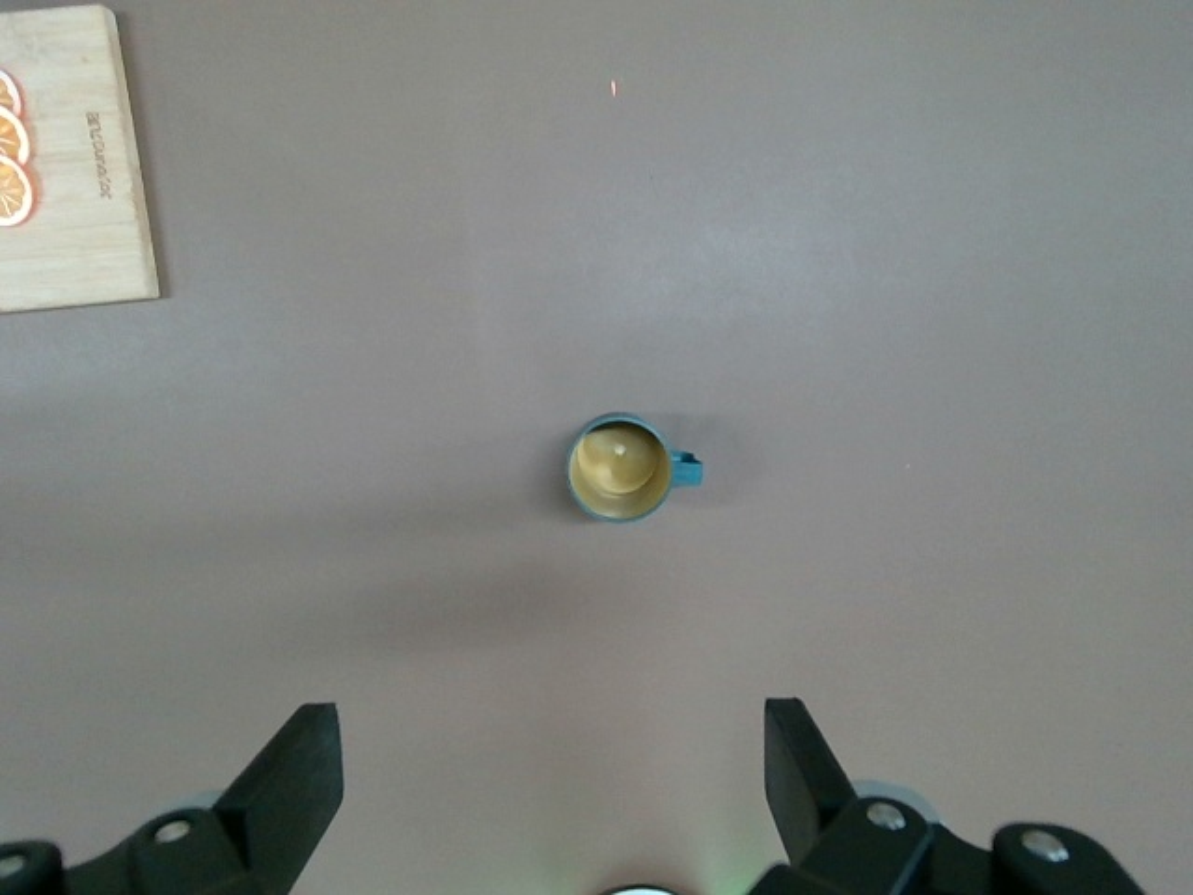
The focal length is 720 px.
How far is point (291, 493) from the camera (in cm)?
65.5
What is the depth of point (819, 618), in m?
0.656
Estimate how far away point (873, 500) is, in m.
0.641
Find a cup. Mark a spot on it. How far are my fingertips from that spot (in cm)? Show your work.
Where the fingertips would meet: at (553, 713), depth: about 16.4 cm
Cup: at (623, 467), depth: about 63.3 cm
Forward = object depth - fingertip depth = 63.3 - 16.4 = 46.9 cm
Right of the fingertips: about 3.0 cm
Down from the fingertips: about -4.5 cm
Total distance = sqrt(forward^2 + right^2 + down^2) = sqrt(46.9^2 + 3.0^2 + (-4.5)^2) = 47.2 cm
